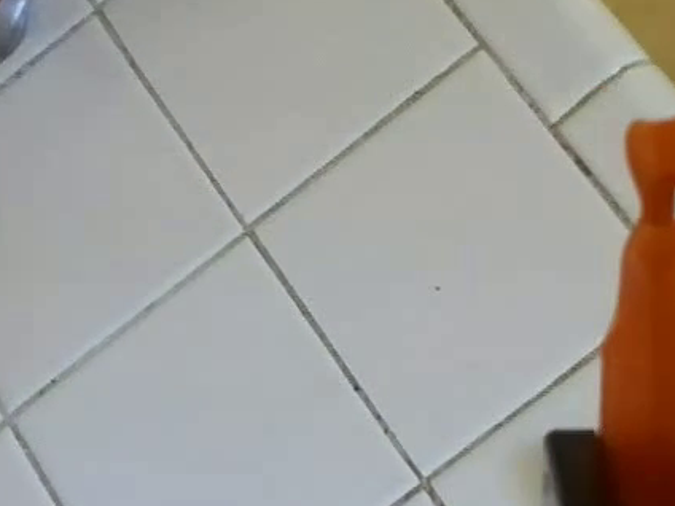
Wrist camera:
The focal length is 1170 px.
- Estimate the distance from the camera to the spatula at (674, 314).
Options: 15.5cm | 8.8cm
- 15.5cm
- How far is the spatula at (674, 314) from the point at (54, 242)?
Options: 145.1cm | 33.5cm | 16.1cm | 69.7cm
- 33.5cm
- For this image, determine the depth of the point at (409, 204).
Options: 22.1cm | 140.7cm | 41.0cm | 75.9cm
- 41.0cm
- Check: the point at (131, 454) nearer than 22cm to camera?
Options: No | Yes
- No
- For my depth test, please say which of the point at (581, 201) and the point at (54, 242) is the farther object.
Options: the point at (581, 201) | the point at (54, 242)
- the point at (54, 242)
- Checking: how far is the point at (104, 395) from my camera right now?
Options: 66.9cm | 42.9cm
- 42.9cm
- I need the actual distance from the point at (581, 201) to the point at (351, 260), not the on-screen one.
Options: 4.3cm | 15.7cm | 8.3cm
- 8.3cm
